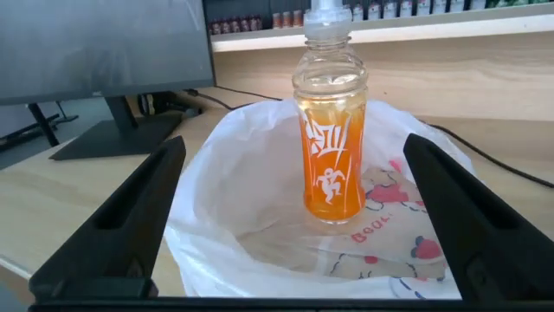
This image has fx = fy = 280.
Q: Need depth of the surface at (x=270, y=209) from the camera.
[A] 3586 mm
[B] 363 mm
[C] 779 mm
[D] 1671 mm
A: [B] 363 mm
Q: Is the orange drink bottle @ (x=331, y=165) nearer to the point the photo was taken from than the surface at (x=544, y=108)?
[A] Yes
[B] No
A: [A] Yes
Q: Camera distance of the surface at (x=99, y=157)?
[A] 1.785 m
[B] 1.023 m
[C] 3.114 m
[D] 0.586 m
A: [D] 0.586 m
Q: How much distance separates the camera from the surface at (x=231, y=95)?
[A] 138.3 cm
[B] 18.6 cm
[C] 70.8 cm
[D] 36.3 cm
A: [C] 70.8 cm
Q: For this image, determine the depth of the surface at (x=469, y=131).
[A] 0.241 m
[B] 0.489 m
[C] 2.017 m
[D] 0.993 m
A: [B] 0.489 m
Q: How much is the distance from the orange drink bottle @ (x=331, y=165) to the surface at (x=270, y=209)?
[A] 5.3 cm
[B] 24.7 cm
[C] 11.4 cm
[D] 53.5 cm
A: [C] 11.4 cm
